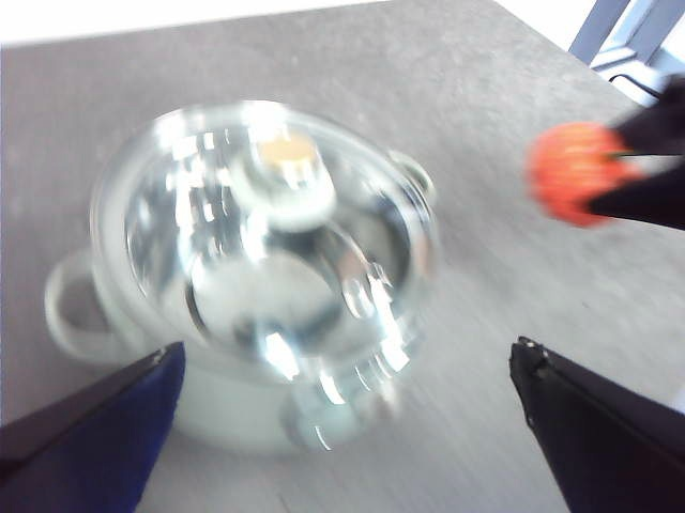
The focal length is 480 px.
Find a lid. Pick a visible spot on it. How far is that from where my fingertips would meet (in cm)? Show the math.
Where the fingertips would meet: pixel (350, 355), depth ~ 13.3 cm
Lid: pixel (215, 261), depth ~ 45.4 cm
Forward = object depth - fingertip depth = 45.4 - 13.3 = 32.1 cm
Right of the fingertips ~ -12.6 cm
Down from the fingertips ~ -2.3 cm
Total distance = sqrt(forward**2 + right**2 + down**2) = sqrt(32.1**2 + (-12.6)**2 + (-2.3)**2) = 34.6 cm
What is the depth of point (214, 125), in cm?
38.8
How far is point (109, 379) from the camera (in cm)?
10.6
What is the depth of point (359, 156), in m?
0.423
